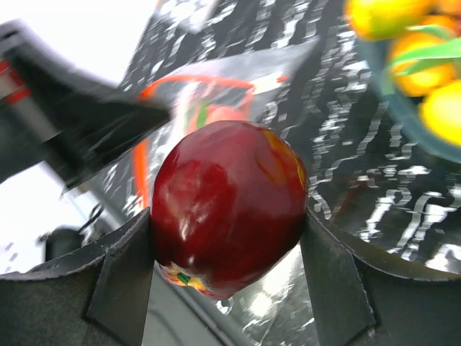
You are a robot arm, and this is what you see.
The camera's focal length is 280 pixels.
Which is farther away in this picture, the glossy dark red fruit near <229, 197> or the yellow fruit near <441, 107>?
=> The yellow fruit.
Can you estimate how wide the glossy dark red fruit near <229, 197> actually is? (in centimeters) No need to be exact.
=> 7 centimeters or so.
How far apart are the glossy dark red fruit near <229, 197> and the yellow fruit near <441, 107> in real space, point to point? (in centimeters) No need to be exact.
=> Roughly 24 centimeters in a straight line.
